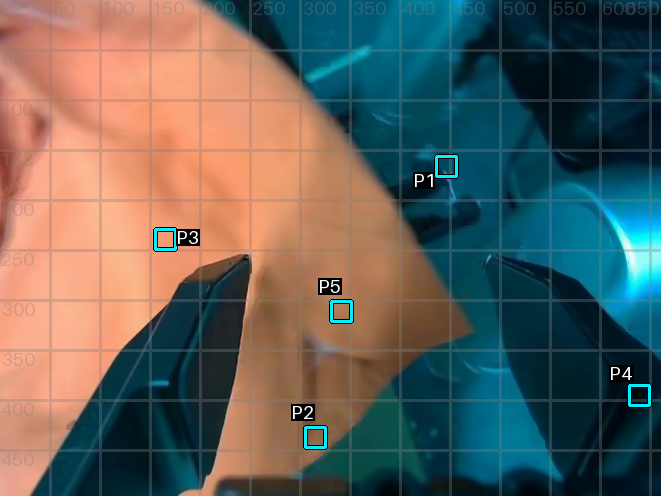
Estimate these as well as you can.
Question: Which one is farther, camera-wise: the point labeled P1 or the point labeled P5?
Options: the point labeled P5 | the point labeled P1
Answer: the point labeled P1

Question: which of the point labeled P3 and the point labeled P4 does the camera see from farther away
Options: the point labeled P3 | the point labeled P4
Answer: the point labeled P3

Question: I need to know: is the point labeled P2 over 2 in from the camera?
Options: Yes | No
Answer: Yes

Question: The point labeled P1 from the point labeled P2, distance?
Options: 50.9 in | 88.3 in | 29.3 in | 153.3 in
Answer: 29.3 in

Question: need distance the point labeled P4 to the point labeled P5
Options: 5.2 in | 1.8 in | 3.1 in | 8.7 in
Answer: 3.1 in

